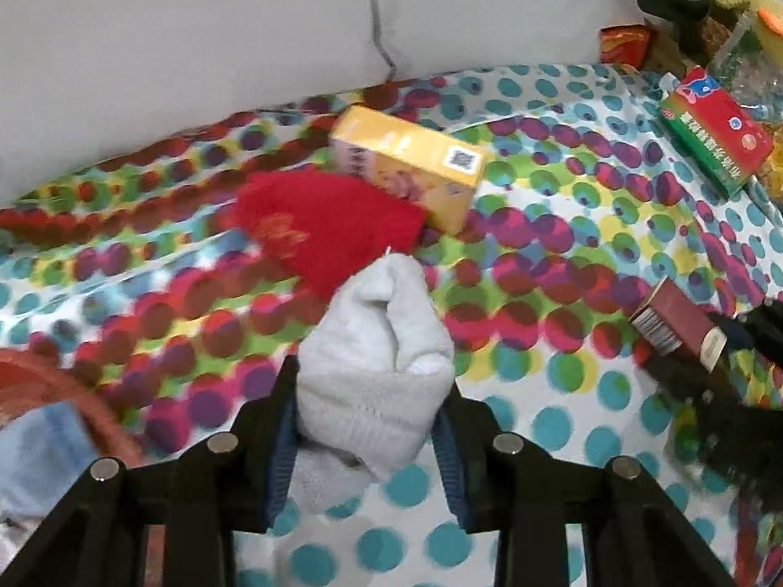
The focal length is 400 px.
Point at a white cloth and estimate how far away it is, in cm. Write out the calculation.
Pixel: (376, 363)
Opposite edges: (297, 379), (450, 387)
Apparent size = √((450 − 297)² + (387 − 379)²) = 153 px
True size ≈ 3.9 cm
Depth = focal length × true size / apparent size = 400 × 3.9 / 153 = 10.2 cm
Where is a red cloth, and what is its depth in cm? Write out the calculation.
Pixel: (325, 224)
Opposite edges: (301, 276), (345, 176)
Apparent size = √((345 − 301)² + (276 − 176)²) = 109 px
True size ≈ 6.0 cm
Depth = focal length × true size / apparent size = 400 × 6.0 / 109 = 22.0 cm
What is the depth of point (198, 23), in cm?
22.8
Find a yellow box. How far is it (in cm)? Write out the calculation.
Pixel: (420, 165)
Opposite edges: (332, 132), (472, 195)
Apparent size = √((472 − 332)² + (195 − 132)²) = 154 px
True size ≈ 8.5 cm
Depth = focal length × true size / apparent size = 400 × 8.5 / 154 = 22.1 cm
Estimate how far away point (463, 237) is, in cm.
24.5
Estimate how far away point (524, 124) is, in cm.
29.6
